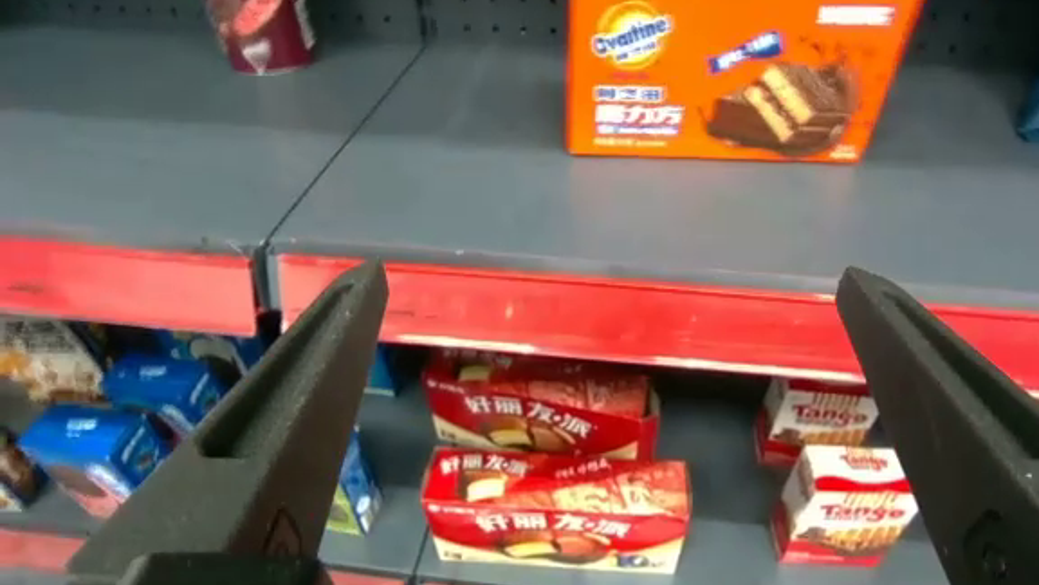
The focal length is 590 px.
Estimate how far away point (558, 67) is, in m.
0.476
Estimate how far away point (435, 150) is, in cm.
38.1
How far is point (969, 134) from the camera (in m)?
0.386
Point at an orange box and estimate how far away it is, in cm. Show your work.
Pixel: (745, 65)
Edge pixels: (567, 69), (895, 69)
Span in the image = 895 - 567 = 328 px
Actual span ≈ 17.8 cm
Depth = focal length × actual span / span in the image = 590 × 17.8 / 328 = 32.0 cm
